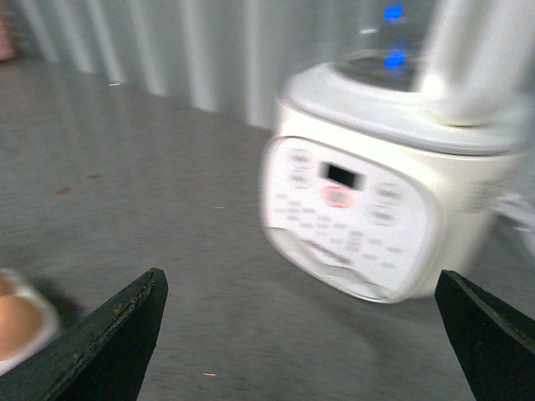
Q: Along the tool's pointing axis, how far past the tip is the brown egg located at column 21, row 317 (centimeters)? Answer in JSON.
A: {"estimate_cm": 8.7}
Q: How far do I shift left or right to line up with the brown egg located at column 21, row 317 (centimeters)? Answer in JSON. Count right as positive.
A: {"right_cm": -18.5}
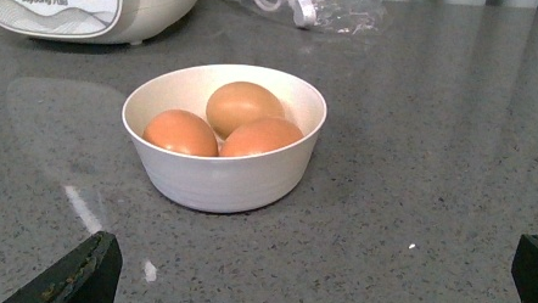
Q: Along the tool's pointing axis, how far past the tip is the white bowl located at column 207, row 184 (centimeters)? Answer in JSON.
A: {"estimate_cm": 12.9}
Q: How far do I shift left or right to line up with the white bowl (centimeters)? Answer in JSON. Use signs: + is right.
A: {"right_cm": -4.0}
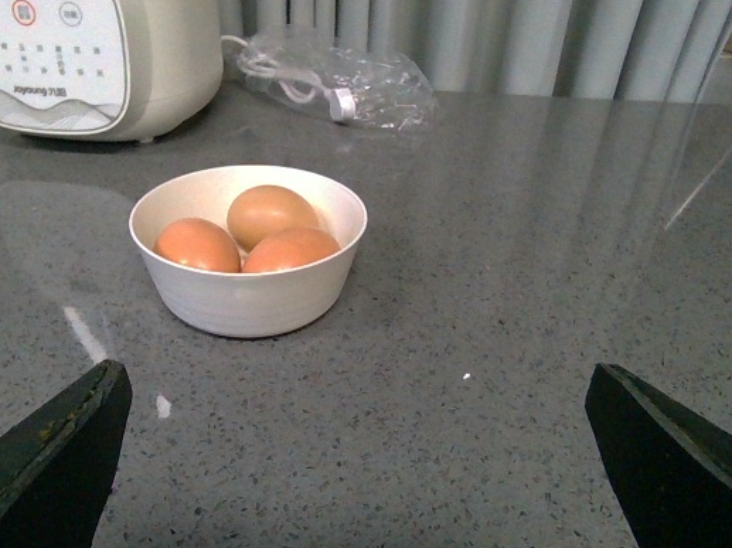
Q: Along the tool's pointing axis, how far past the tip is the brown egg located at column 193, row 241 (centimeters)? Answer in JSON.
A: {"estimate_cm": 16.1}
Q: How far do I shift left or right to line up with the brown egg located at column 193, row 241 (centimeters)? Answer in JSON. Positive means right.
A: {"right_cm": -6.1}
